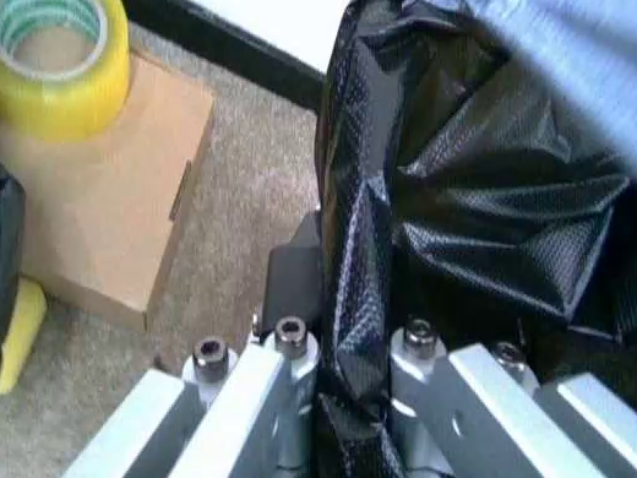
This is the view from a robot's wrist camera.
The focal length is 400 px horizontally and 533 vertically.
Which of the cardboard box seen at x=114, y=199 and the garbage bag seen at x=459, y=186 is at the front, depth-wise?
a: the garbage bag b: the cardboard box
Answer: a
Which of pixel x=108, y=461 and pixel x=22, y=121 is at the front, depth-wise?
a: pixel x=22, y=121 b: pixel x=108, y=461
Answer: b
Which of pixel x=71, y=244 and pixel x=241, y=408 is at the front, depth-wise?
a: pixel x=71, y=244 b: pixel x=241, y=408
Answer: b
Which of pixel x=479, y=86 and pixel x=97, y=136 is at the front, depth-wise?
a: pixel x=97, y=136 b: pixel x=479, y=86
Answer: b
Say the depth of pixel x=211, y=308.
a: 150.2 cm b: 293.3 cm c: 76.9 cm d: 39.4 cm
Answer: d
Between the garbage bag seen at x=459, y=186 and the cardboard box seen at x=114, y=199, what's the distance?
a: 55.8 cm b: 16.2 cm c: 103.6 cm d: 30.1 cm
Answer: d
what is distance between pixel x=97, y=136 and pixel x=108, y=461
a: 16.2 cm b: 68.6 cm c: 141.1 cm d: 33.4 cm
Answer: d
